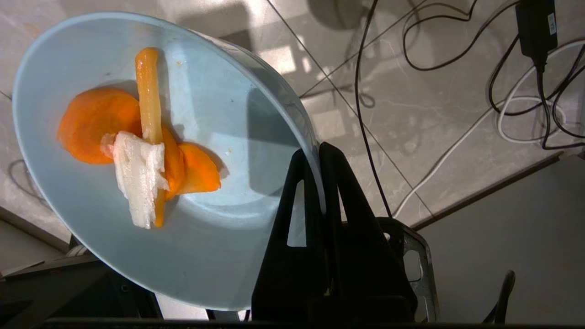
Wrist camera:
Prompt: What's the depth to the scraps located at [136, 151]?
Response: It's 4.8 in away.

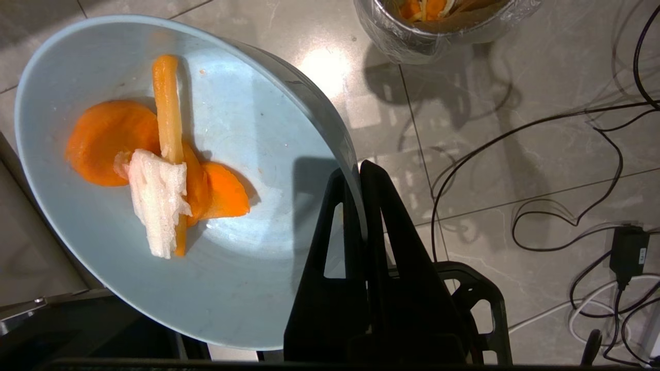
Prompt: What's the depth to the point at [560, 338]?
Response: It's 34.8 in away.

